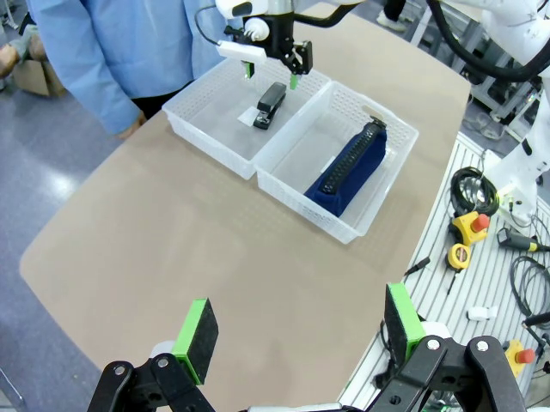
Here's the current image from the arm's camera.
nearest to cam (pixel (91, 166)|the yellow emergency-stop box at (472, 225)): the yellow emergency-stop box at (472, 225)
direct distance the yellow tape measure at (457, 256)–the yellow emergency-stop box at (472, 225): 0.09 m
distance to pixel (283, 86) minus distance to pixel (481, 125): -1.37 m
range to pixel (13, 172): 1.47 m
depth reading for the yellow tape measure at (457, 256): 0.67 m
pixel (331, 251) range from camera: 0.53 m
